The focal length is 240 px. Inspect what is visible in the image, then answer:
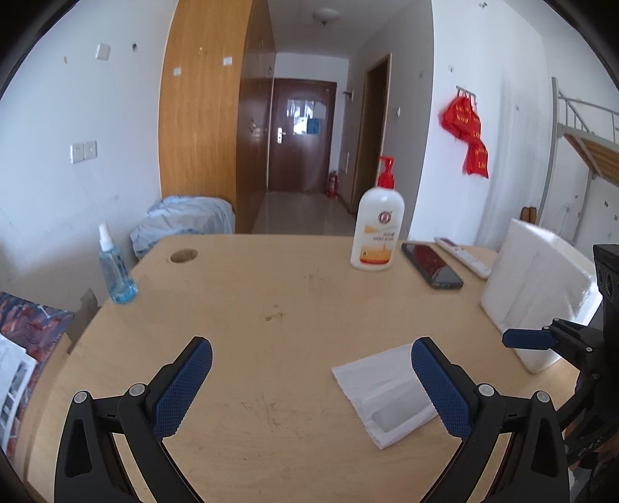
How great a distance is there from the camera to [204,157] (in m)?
1.352

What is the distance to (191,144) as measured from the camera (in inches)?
50.73

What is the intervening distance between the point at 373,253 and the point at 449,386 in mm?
337

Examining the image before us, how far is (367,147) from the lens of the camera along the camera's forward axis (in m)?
2.608

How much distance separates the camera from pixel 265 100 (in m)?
2.492

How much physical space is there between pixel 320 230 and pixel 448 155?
5.157 ft

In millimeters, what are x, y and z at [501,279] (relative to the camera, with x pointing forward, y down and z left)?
(288, 17, -300)

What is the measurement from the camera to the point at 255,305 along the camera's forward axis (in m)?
0.317

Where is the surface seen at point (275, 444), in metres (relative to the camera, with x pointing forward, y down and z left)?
(0.160, 0.148, 0.030)

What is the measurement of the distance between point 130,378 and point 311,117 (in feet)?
13.477

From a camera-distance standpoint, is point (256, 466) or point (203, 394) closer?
point (256, 466)

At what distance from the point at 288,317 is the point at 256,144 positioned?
7.795 ft

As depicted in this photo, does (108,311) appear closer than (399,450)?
No

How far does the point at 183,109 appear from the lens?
114.3 cm

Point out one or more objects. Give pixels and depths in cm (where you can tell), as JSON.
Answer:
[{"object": "white remote", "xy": [464, 257], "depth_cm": 46.9}, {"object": "tall white tissue pack", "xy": [533, 286]}]

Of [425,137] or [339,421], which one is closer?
[339,421]

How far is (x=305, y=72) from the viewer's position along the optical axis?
9.545 ft

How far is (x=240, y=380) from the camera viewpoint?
0.703 ft
